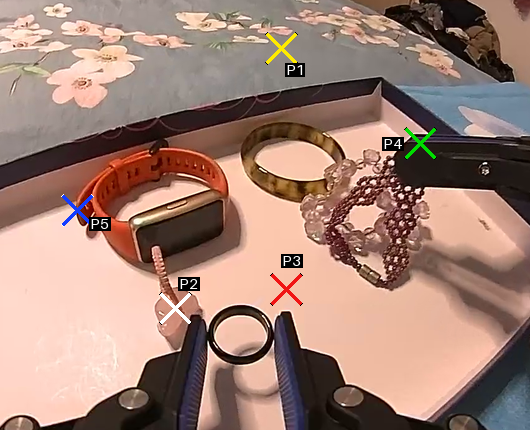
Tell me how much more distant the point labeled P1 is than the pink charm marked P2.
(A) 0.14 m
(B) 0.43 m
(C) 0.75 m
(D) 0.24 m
B

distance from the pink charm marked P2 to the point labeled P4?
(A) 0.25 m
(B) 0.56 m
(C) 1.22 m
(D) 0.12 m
D

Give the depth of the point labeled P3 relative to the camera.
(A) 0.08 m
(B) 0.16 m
B

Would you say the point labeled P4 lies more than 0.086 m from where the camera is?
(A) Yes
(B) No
A

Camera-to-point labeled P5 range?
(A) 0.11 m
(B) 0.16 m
B

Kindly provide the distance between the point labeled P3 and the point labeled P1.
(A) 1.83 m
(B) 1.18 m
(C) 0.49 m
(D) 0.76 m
C

